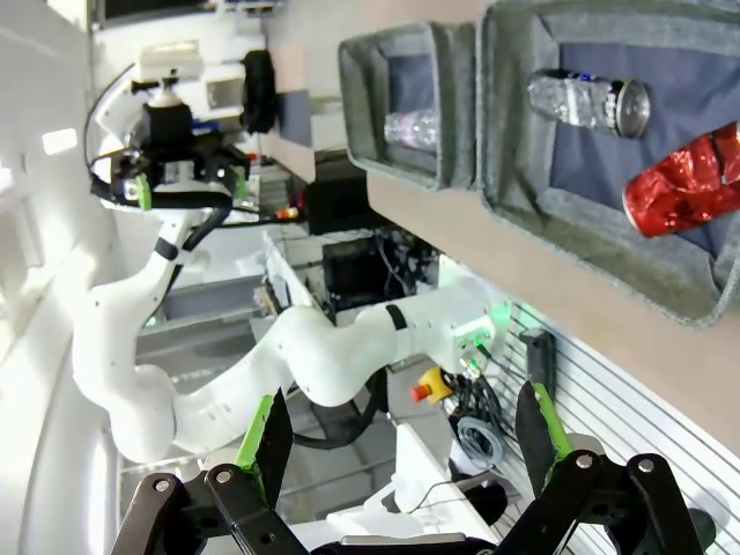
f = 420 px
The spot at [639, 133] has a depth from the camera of 0.285m.
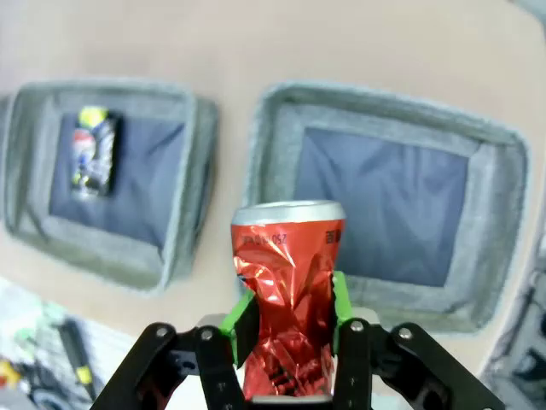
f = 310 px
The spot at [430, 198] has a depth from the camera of 0.334m.
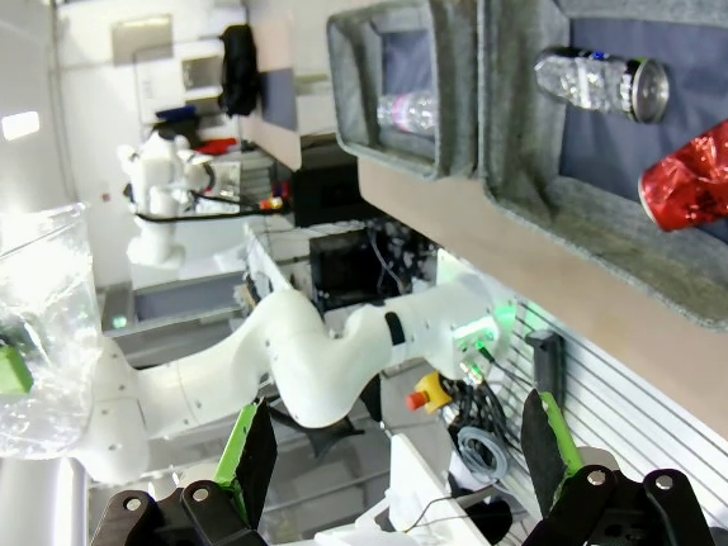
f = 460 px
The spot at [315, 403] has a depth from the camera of 0.646m.
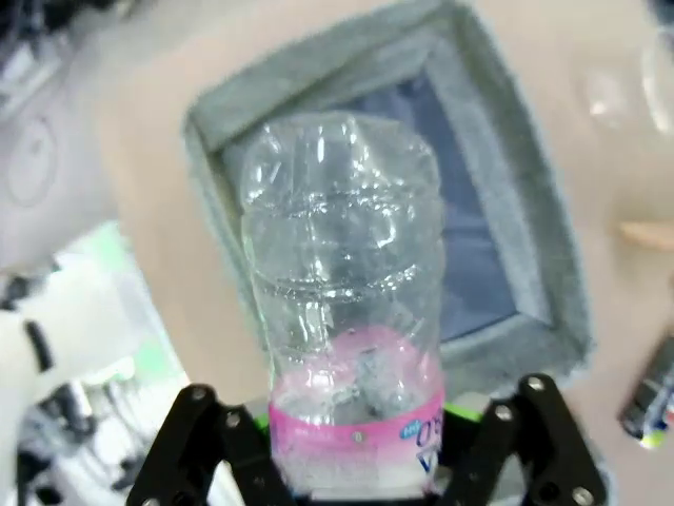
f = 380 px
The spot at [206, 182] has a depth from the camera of 0.258m.
